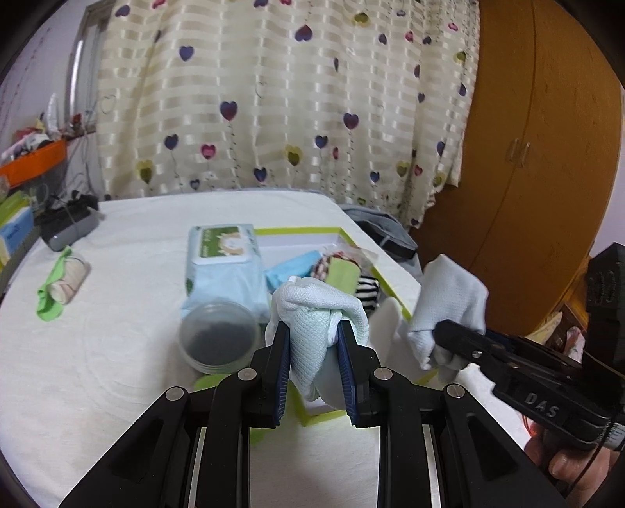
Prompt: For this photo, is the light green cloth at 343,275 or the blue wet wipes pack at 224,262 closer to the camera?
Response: The blue wet wipes pack

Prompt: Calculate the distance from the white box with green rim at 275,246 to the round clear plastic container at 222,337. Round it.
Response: 22 cm

